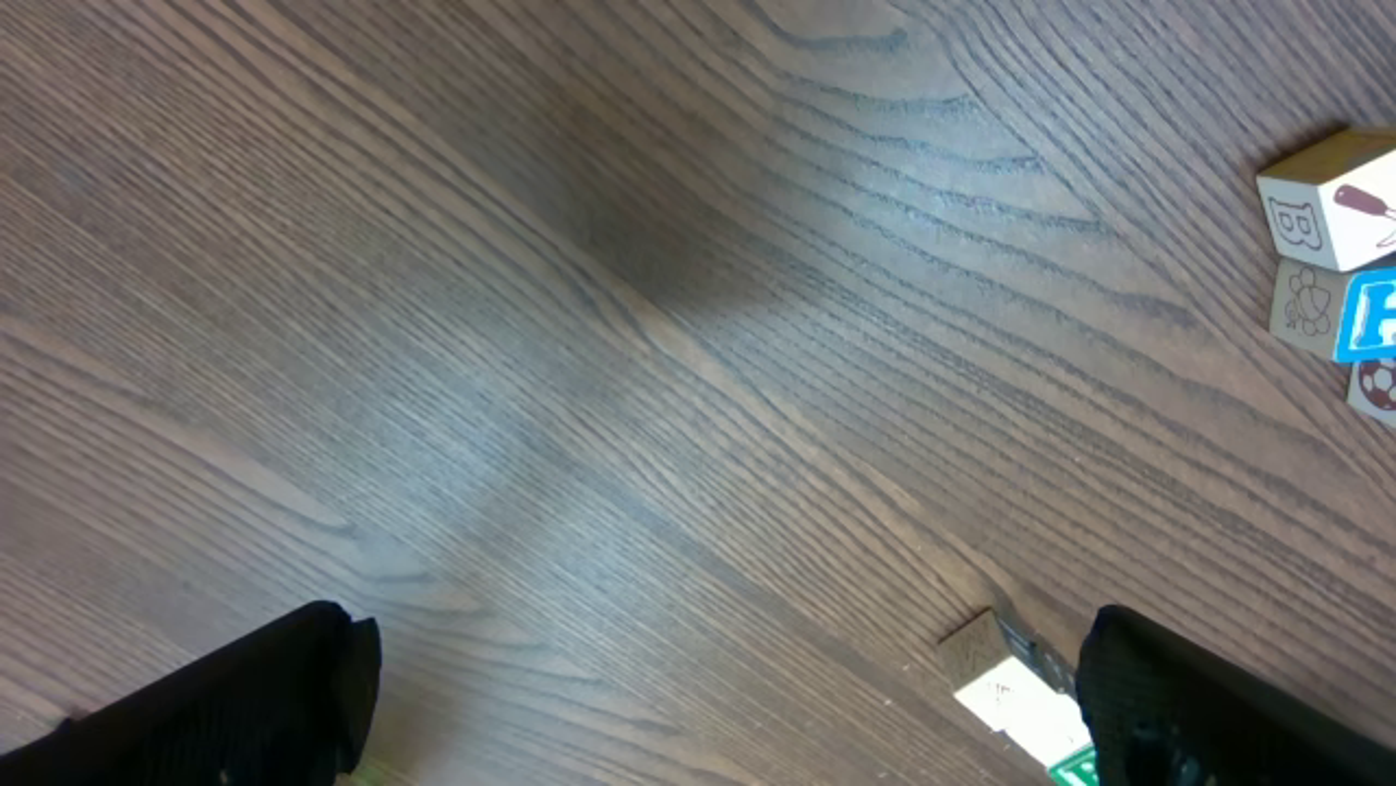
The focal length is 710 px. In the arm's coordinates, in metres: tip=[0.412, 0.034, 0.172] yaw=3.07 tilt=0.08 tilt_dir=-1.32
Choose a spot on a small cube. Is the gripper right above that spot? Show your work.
Small cube: at (1331, 186)
Going straight down, the gripper lands at: (711, 305)
Offset right in the picture ~ 0.182 m
Offset up in the picture ~ 0.048 m
Picture right, in the arm's axes = (cos(yaw), sin(yaw)) = (cos(3.07), sin(3.07)) = (-0.997, 0.072)
Picture up, in the arm's axes = (-sin(yaw), cos(yaw)) = (-0.072, -0.997)
Move = offset right * picture right + offset up * picture up = 0.182 * (-0.997, 0.072) + 0.048 * (-0.072, -0.997) = (-0.185, -0.035) m
Target = tip + move = (0.412, 0.034) + (-0.185, -0.035) = (0.227, -0.001) m
Length of the move = sqrt((-0.185)**2 + (-0.035)**2) = 0.188 m
Lined up (within 0.02 m)? 0.188 >= 0.02, so no
